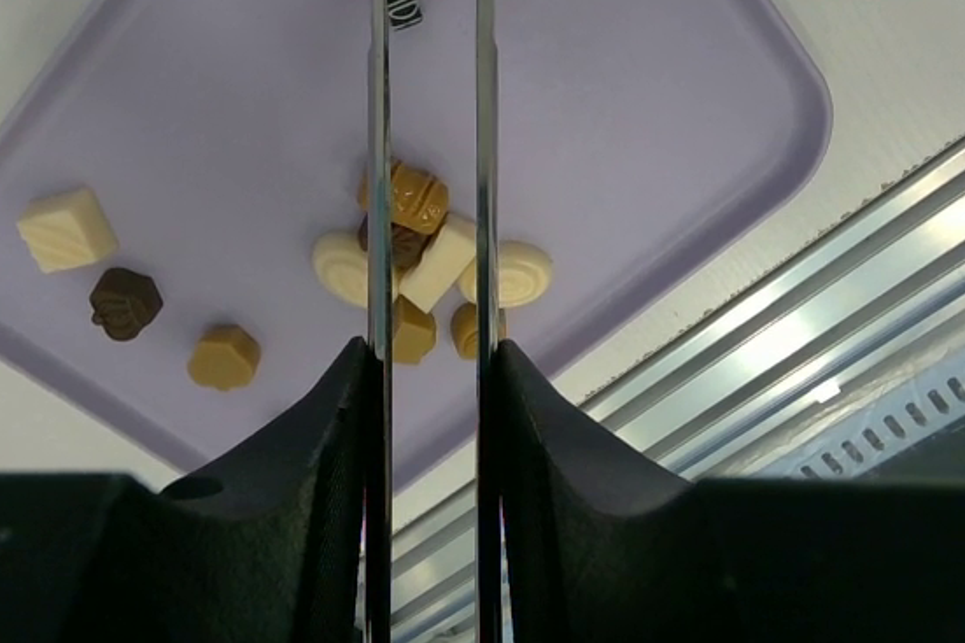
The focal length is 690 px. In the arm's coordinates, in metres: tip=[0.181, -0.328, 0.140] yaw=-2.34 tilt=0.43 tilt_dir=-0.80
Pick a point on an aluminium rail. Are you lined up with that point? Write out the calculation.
Aluminium rail: pixel (867, 286)
Spot straight below the gripper: (430, 191)
Offset right in the image ≈ 0.185 m
Offset up in the image ≈ -0.048 m
Image right, in the arm's axes = (cos(yaw), sin(yaw)) = (cos(-2.34), sin(-2.34)) = (-0.696, -0.718)
Image up, in the arm's axes = (-sin(yaw), cos(yaw)) = (0.718, -0.696)
Move = offset right × image right + offset up × image up = 0.185 × (-0.696, -0.718) + (-0.048) × (0.718, -0.696) = (-0.163, -0.099) m
Goal = tip + move = (0.181, -0.328) + (-0.163, -0.099) = (0.018, -0.427) m
Distance to move = √((-0.163)² + (-0.099)²) = 0.191 m
Lined up (within 0.02 m)? 0.191 ≥ 0.02, so no
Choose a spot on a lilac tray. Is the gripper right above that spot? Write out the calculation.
Lilac tray: pixel (622, 76)
Spot straight below the gripper: (430, 191)
Offset right in the image ≈ 0.069 m
Offset up in the image ≈ 0.038 m
Image right, in the arm's axes = (cos(yaw), sin(yaw)) = (cos(-2.34), sin(-2.34)) = (-0.696, -0.718)
Image up, in the arm's axes = (-sin(yaw), cos(yaw)) = (0.718, -0.696)
Move = offset right × image right + offset up × image up = 0.069 × (-0.696, -0.718) + 0.038 × (0.718, -0.696) = (-0.021, -0.076) m
Goal = tip + move = (0.181, -0.328) + (-0.021, -0.076) = (0.160, -0.404) m
Distance to move = √((-0.021)² + (-0.076)²) = 0.079 m
Lined up (within 0.02 m)? 0.079 ≥ 0.02, so no
